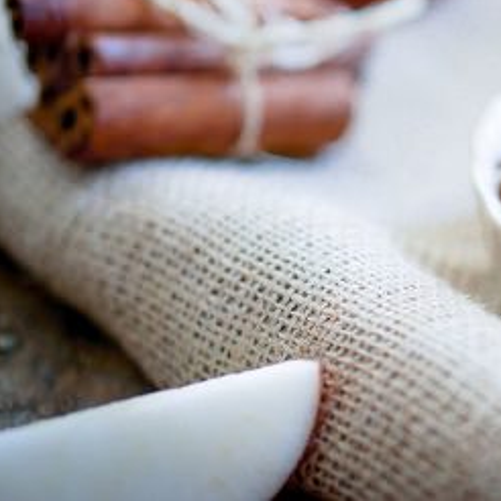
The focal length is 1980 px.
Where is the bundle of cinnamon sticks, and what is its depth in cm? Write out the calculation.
Pixel: (168, 76)
Edge pixels: (25, 56), (351, 100)
Size in pixels = √((351 − 25)² + (100 − 56)²) = 329 px
True size ≈ 7.2 cm
Distance from the camera = focal length × true size / size in pixels = 1980 × 7.2 / 329 = 43.3 cm
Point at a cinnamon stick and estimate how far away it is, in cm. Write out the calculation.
Pixel: (135, 11)
Edge pixels: (9, 15), (335, 3)
Size in pixels = √((335 − 9)² + (15 − 3)²) = 326 px
True size ≈ 7.2 cm
Distance from the camera = focal length × true size / size in pixels = 1980 × 7.2 / 326 = 43.7 cm
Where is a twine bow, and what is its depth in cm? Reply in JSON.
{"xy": [269, 33], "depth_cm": 43.9}
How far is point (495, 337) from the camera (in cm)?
35.5
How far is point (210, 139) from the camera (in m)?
0.433
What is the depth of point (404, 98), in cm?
48.5
